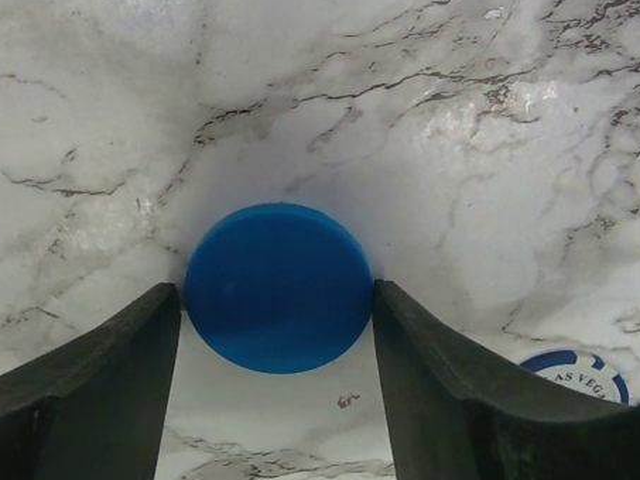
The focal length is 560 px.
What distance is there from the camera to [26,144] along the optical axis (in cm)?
13.3

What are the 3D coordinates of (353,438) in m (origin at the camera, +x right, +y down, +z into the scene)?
(0.010, 0.062, 0.176)

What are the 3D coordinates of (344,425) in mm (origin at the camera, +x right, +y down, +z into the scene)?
(7, 57, 173)

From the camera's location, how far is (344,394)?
16.8cm

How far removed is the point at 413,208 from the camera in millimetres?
142

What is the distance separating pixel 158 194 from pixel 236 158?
0.073 ft

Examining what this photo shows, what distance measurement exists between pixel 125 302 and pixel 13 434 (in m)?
0.093

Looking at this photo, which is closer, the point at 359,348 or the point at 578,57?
the point at 578,57

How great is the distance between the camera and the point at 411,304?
121 millimetres

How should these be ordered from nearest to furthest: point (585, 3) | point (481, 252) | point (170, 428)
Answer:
point (585, 3), point (481, 252), point (170, 428)

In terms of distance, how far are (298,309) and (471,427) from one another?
83 millimetres

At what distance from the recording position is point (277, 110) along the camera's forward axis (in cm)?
13.1

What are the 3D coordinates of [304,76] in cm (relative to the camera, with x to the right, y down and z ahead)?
(-0.4, -3.8, 12.8)

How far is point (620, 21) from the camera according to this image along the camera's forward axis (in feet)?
0.407

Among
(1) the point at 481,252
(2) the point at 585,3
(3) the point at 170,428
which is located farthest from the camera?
(3) the point at 170,428

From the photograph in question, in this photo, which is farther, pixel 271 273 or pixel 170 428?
pixel 170 428

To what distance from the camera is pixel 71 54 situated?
124mm

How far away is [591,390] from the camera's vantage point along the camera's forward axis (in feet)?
0.552

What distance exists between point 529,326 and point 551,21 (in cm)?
8.1

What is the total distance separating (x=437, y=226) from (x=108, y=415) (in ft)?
0.296

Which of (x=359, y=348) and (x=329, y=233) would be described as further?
(x=359, y=348)

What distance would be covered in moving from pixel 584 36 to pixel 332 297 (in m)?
0.085

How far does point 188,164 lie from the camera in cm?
13.6
